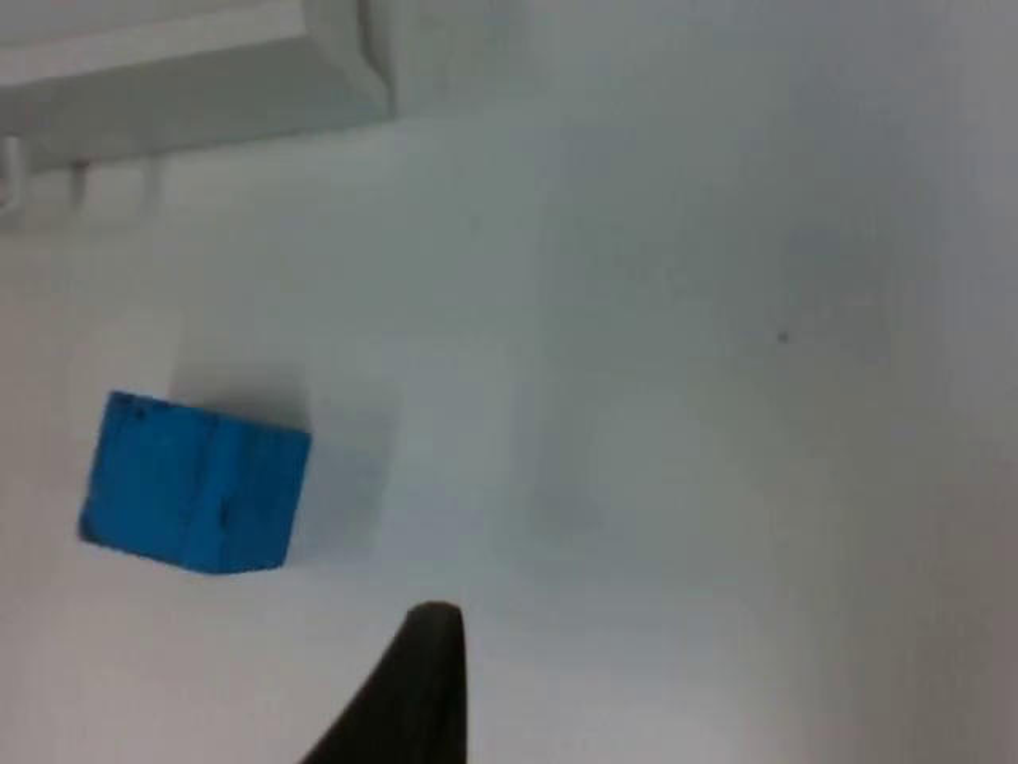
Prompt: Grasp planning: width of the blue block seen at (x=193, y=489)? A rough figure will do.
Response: around 2in

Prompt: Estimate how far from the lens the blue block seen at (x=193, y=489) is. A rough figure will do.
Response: around 12in

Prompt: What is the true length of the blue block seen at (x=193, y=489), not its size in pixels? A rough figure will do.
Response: around 3in

